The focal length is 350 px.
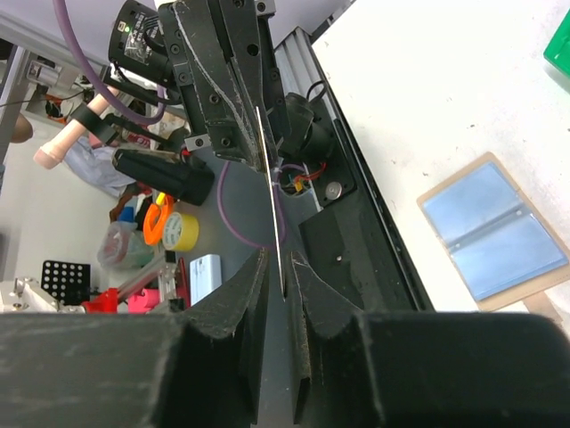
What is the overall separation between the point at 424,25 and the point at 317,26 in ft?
0.84

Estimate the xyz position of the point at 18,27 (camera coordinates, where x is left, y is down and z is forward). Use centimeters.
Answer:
(42.6, -29.8, 55.9)

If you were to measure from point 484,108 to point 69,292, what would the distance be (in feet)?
7.63

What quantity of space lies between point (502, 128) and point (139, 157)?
2.086ft

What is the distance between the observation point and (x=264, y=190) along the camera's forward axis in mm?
671

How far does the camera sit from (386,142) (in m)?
0.51

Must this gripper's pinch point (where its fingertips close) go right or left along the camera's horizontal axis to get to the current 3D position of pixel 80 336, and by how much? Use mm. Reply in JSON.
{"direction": "left", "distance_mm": 16}

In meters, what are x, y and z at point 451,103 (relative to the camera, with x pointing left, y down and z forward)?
(-0.221, -0.143, 0.459)

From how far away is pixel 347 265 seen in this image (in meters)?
0.51

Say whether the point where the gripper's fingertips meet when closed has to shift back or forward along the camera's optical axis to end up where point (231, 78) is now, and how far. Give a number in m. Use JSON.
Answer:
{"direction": "forward", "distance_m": 0.058}

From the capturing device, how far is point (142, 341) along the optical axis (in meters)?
0.03

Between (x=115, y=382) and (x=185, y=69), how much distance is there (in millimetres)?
239

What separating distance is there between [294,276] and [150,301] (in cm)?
84.5

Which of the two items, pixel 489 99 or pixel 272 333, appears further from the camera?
pixel 272 333

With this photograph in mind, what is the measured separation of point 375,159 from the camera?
520 millimetres

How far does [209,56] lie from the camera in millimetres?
213

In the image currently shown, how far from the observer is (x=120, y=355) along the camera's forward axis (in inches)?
1.21

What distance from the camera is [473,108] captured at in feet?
1.44

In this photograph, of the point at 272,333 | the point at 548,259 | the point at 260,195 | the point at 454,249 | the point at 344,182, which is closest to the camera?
the point at 548,259

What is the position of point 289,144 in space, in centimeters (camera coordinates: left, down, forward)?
(-0.9, -9.5, 48.5)

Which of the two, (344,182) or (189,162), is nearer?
(344,182)

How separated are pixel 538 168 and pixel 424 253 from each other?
154 millimetres

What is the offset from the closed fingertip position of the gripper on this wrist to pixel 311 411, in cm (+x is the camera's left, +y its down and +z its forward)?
(-0.8, 2.0, -8.2)

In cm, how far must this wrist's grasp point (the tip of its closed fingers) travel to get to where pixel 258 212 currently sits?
52.3

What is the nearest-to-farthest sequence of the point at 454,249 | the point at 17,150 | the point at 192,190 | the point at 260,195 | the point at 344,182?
1. the point at 454,249
2. the point at 344,182
3. the point at 260,195
4. the point at 192,190
5. the point at 17,150

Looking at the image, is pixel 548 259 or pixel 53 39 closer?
pixel 548 259

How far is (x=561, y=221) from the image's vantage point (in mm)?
353
